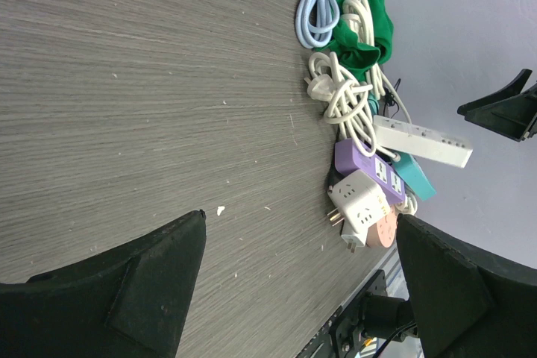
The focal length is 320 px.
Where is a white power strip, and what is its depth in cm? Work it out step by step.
Position in the image: (405, 137)
Edges: (416, 155), (424, 128)
Apparent size = sqrt((424 - 416)^2 + (155 - 128)^2) = 28 px
Actual size: about 4.4 cm
Depth = focal length * actual size / apparent size = 320 * 4.4 / 28 = 50.3 cm
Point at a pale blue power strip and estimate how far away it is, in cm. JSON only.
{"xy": [407, 168], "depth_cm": 54.2}
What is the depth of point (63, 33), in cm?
19.1
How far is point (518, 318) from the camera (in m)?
0.064
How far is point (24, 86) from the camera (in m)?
0.174
